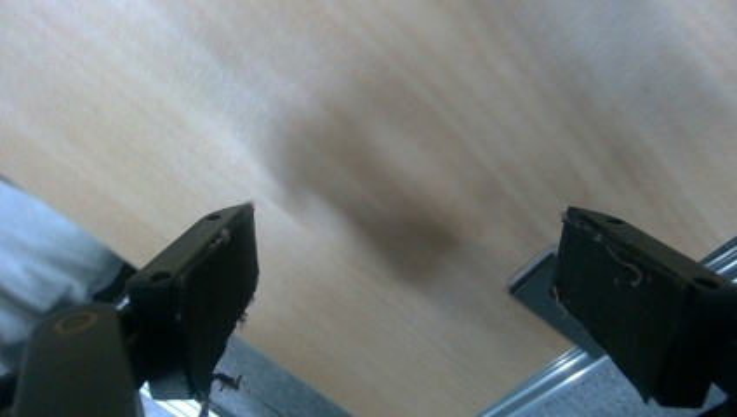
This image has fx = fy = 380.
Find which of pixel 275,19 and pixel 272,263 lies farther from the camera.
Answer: Pixel 272,263 lies farther out.
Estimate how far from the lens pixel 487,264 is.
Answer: 0.130 m, roughly.
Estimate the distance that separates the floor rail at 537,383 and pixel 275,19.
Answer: My estimate is 0.157 m.
